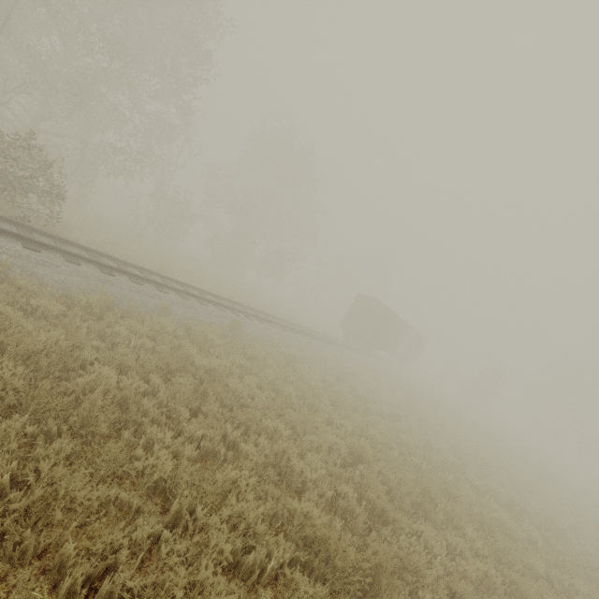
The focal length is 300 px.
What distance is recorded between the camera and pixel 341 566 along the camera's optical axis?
417 centimetres

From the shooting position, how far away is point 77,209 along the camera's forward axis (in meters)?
21.6

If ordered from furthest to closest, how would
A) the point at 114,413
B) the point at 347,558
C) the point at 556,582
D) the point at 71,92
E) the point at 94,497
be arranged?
the point at 71,92 > the point at 556,582 > the point at 114,413 > the point at 347,558 > the point at 94,497

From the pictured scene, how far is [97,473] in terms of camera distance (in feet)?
12.2

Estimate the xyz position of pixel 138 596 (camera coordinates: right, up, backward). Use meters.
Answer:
(-1.60, -2.96, -2.98)

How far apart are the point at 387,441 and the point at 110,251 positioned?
14.1 meters

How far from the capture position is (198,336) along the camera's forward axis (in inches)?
362

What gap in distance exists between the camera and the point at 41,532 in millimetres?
3059

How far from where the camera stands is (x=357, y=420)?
10477 millimetres

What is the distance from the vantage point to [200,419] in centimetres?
567

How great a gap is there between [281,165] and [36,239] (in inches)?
1014

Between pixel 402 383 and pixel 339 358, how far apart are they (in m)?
8.55

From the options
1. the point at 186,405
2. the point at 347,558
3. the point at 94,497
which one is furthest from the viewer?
the point at 186,405

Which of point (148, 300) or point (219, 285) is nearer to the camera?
point (148, 300)

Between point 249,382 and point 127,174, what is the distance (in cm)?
1863

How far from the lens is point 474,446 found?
1695cm

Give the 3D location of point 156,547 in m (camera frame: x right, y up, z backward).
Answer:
(-1.63, -2.83, -3.42)

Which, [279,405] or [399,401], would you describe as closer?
[279,405]

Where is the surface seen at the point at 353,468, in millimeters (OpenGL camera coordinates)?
(1271, -3990, -7074)

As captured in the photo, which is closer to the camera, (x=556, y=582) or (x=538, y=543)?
(x=556, y=582)

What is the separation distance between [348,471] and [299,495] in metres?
1.73

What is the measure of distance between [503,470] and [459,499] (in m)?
8.94

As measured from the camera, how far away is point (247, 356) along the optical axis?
1068cm
